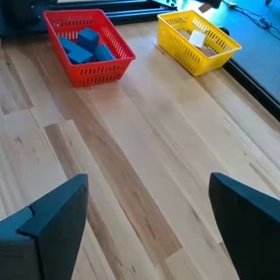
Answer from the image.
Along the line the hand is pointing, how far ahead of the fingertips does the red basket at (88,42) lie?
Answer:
~15.7 in
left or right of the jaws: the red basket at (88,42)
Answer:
left
